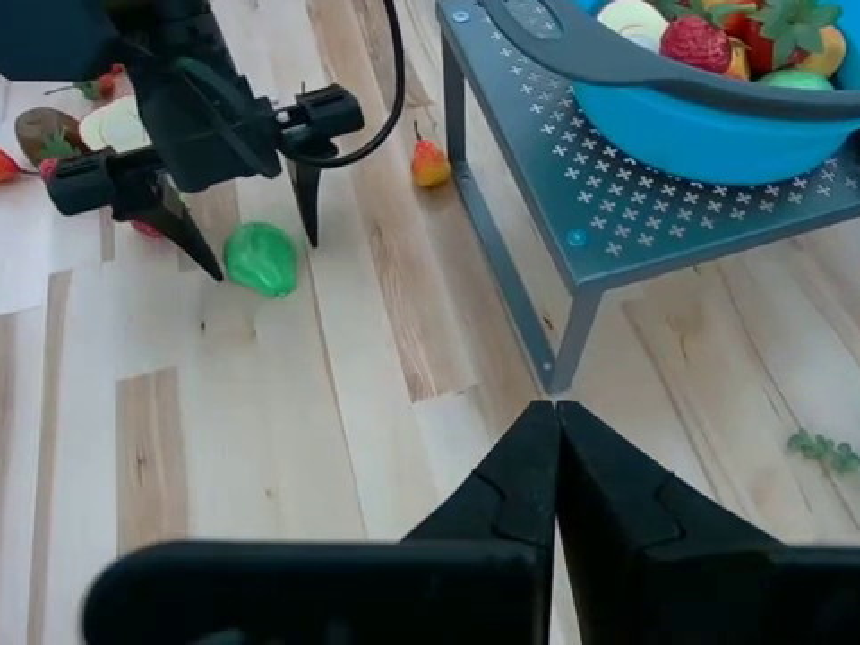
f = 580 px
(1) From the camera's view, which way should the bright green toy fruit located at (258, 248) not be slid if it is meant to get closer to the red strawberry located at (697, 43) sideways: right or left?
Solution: left
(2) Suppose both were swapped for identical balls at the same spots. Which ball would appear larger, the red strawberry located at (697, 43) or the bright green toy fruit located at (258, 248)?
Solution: the red strawberry
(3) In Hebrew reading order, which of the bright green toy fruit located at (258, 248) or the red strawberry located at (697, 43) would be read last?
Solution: the bright green toy fruit
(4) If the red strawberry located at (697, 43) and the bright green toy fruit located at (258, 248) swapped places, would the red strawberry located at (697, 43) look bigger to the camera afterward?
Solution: no
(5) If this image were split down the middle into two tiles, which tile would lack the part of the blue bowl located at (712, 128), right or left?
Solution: left
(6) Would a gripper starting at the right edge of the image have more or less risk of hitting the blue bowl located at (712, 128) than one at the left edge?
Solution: more
